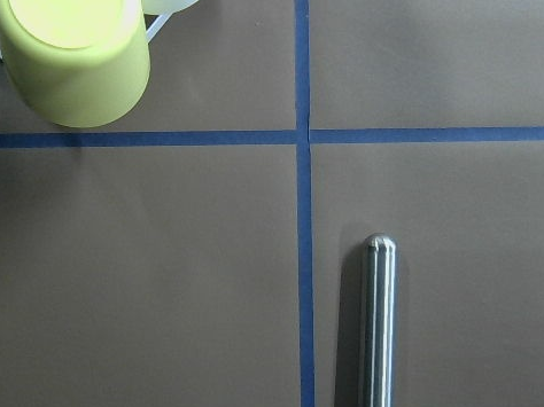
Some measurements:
Measured in 3D, the distance from the spot at pixel (x=498, y=83) to the spot at pixel (x=508, y=100) is 14 millimeters.
Between the spot at pixel (x=193, y=394) and the spot at pixel (x=378, y=323), the distance is 135 millimeters.
The camera is separated from the spot at pixel (x=498, y=83) by 379 millimeters.
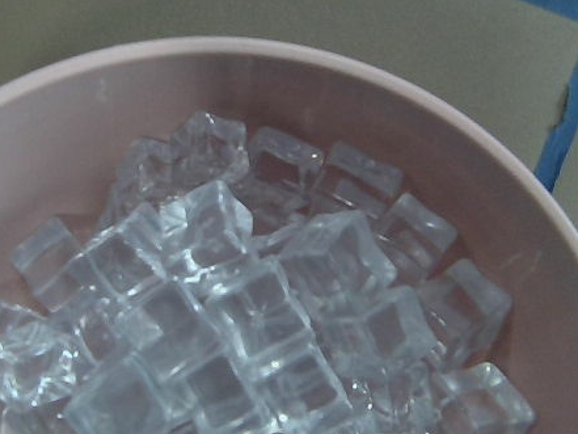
Measured in 3D, the distance from the spot at pixel (x=38, y=181) to the spot at pixel (x=201, y=189) is 47 millimeters.
Between the spot at pixel (x=95, y=182) and the spot at pixel (x=71, y=224), the distance is 17 millimeters.
The camera is separated from the spot at pixel (x=464, y=140) by 139 millimeters.
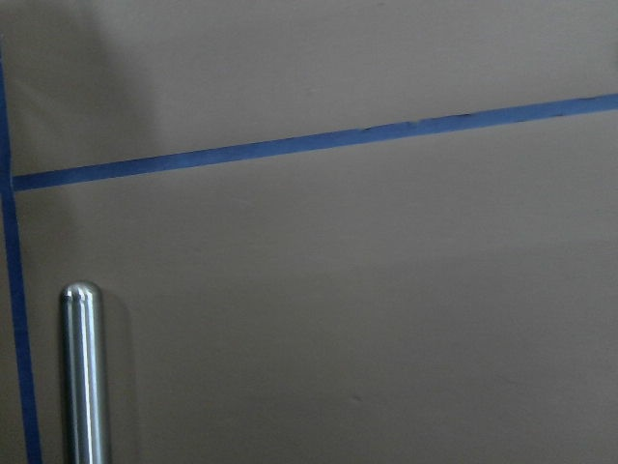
Measured in 3D, the distance from the spot at pixel (x=168, y=261) to the spot at pixel (x=526, y=374) is 228 millimeters.
Between the spot at pixel (x=612, y=408) and the spot at pixel (x=333, y=287), the distance is 178 millimeters.
The camera is separated from the spot at pixel (x=526, y=374) by 266 millimeters.
